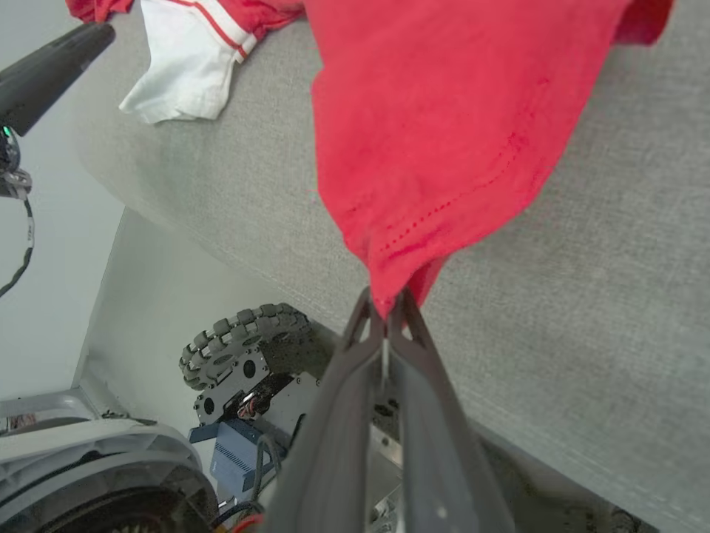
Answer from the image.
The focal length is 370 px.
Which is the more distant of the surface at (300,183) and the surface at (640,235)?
The surface at (300,183)
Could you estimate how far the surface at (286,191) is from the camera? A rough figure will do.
22 cm
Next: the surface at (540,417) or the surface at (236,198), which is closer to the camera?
The surface at (540,417)
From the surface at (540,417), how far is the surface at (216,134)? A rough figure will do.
26 cm
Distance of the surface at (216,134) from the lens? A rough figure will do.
26 cm
